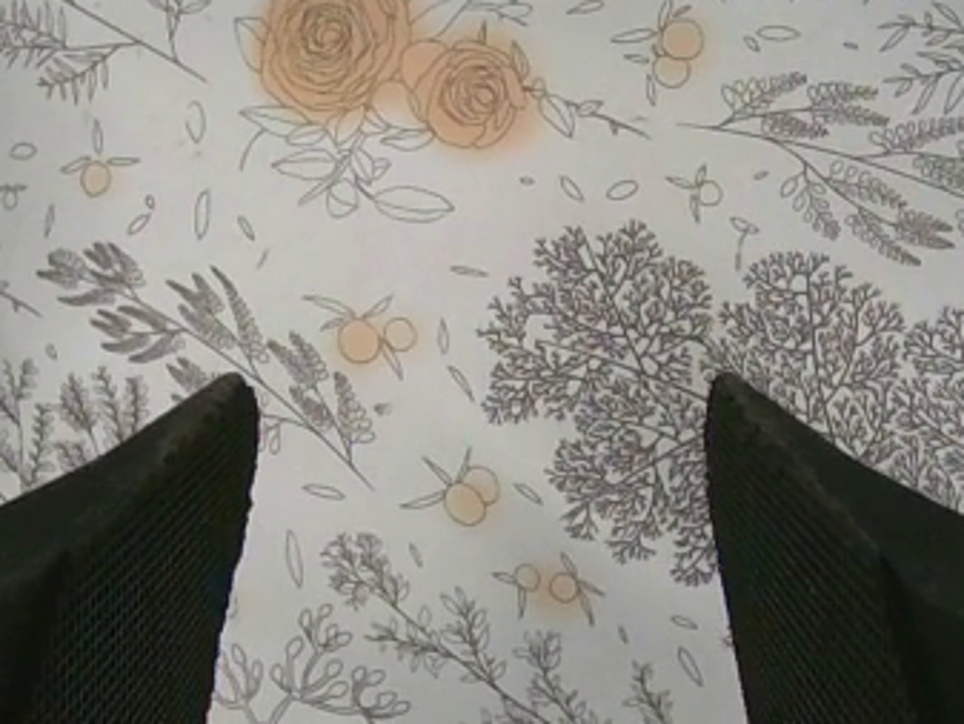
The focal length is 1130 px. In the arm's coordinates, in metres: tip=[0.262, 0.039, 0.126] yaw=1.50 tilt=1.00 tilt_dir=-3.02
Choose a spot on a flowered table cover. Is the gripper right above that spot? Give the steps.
Flowered table cover: at (922, 78)
Going straight down, the gripper lands at: (623, 387)
Offset right in the image ≈ 0.066 m
Offset up in the image ≈ 0.068 m
Image right, in the arm's axes = (cos(yaw), sin(yaw)) = (cos(1.50), sin(1.50)) = (0.071, 0.997)
Image up, in the arm's axes = (-sin(yaw), cos(yaw)) = (-0.997, 0.071)
Move = offset right × image right + offset up × image up = 0.066 × (0.071, 0.997) + 0.068 × (-0.997, 0.071) = (-0.063, 0.071) m
New position = tip + move = (0.262, 0.039) + (-0.063, 0.071) = (0.199, 0.110) m
Length of the move = √((-0.063)² + 0.071²) = 0.095 m
Lined up (within 0.02 m)? 0.095 ≥ 0.02, so no
